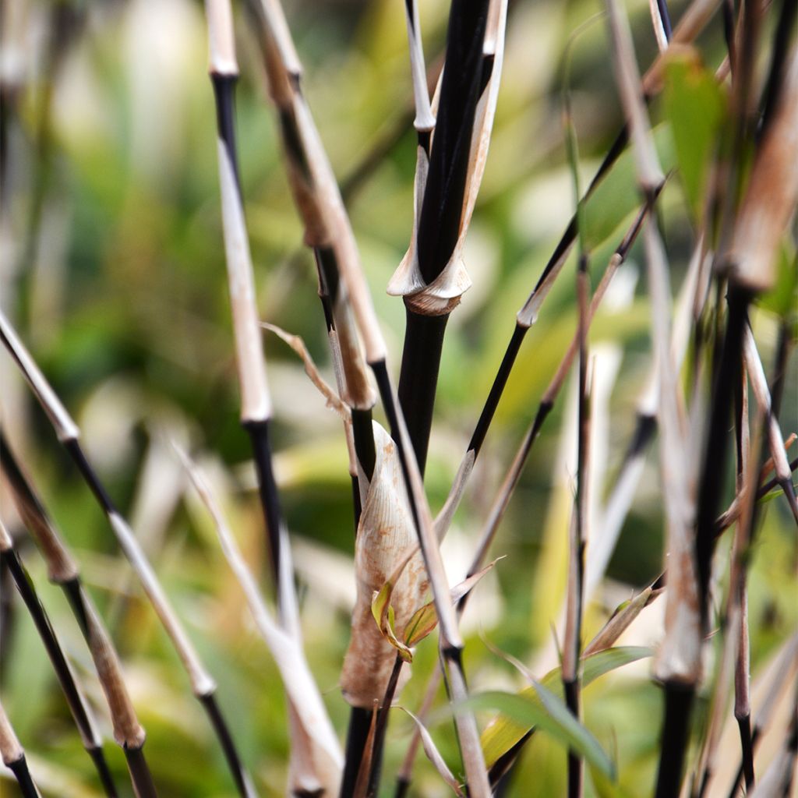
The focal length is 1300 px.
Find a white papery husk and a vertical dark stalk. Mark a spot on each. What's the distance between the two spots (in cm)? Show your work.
White papery husk: pixel (376, 570), depth ≈ 49.3 cm
Vertical dark stalk: pixel (251, 420), depth ≈ 48.6 cm
Difference in the image plane ≈ 7.4 cm
Depth difference = 49.3 - 48.6 = 0.7 cm
Distance = √(difference in the image plane² + depth difference²) = √(7.4² + 0.7²) = 7.4 cm
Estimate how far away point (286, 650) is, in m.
0.531
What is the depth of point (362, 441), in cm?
46.8
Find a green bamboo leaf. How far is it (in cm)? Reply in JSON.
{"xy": [553, 683], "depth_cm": 49.6}
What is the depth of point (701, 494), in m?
0.394
